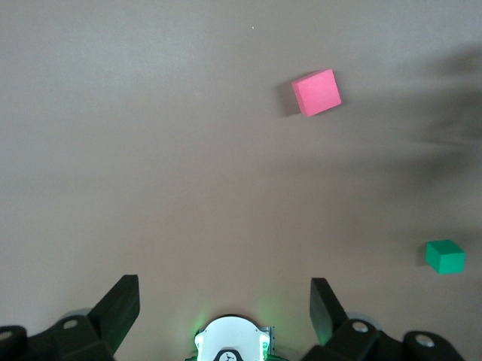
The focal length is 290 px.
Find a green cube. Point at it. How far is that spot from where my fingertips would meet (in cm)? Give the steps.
Where the fingertips would meet: at (225, 293), depth: about 16.4 cm
Green cube: at (444, 256), depth: about 59.3 cm
Ahead = object depth - fingertip depth = 59.3 - 16.4 = 42.9 cm
Right of the fingertips: about 42.3 cm
Down from the fingertips: about 8.8 cm
Distance = sqrt(ahead^2 + right^2 + down^2) = sqrt(42.9^2 + 42.3^2 + 8.8^2) = 60.9 cm
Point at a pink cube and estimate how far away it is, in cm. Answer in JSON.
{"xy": [316, 92], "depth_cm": 47.7}
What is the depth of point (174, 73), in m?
0.52
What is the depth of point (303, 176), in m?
0.59
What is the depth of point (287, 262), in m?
0.66
